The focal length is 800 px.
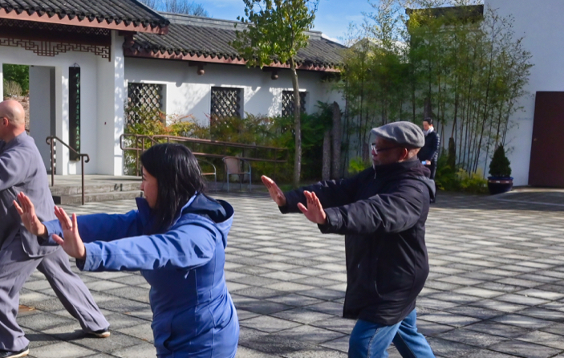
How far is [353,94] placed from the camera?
19.2m

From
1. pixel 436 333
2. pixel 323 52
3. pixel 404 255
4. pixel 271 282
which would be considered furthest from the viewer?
pixel 323 52

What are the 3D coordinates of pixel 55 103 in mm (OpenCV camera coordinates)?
(-4397, -1486, 15261)

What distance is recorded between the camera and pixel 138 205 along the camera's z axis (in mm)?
2915

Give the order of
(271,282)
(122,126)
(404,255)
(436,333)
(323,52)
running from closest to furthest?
(404,255), (436,333), (271,282), (122,126), (323,52)

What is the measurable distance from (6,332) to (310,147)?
14.4m

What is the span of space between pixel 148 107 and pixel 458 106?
6.78 meters

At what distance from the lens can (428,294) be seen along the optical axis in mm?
7133

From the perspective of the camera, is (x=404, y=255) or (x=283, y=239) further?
(x=283, y=239)

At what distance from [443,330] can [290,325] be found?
111cm

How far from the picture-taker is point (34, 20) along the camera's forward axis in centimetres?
1344

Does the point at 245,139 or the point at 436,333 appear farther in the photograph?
the point at 245,139

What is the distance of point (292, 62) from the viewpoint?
17.0 metres

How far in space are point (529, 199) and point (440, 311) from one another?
10605mm

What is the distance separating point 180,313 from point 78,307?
2.67 m

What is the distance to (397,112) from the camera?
739 inches

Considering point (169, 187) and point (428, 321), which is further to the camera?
point (428, 321)

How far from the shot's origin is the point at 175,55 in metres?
16.7

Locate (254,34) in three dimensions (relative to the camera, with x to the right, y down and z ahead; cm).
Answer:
(-57, -290, 1630)

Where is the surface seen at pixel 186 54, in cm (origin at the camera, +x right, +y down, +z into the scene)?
(-202, -261, 1688)

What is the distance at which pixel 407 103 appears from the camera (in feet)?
61.3

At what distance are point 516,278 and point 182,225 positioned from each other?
6.09m

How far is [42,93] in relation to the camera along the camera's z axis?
51.4 ft
